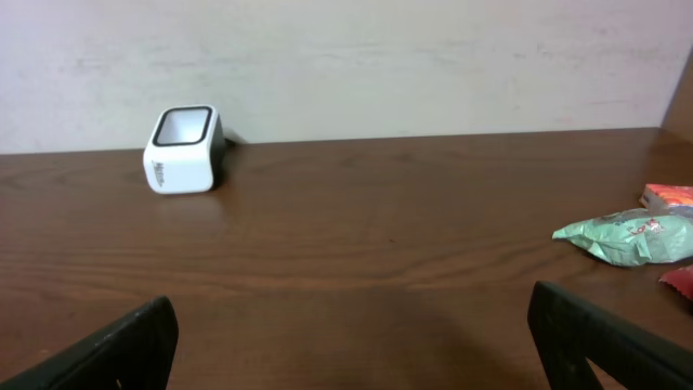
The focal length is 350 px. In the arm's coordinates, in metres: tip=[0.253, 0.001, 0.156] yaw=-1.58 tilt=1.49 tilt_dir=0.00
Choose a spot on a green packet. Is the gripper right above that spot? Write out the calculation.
Green packet: at (633, 237)
Going straight down, the gripper lands: below the image
Offset right in the image ≈ 0.251 m
Offset up in the image ≈ 0.187 m
Image right, in the arm's axes = (cos(yaw), sin(yaw)) = (cos(-1.58), sin(-1.58)) = (-0.009, -1.000)
Image up, in the arm's axes = (-sin(yaw), cos(yaw)) = (1.000, -0.009)
Move = offset right × image right + offset up × image up = 0.251 × (-0.009, -1.000) + 0.187 × (1.000, -0.009) = (0.185, -0.253) m
Goal = tip + move = (0.253, 0.001) + (0.185, -0.253) = (0.438, -0.252) m
Length of the move = √(0.185² + (-0.253)²) = 0.313 m
Lined up (within 0.02 m)? 0.313 ≥ 0.02, so no
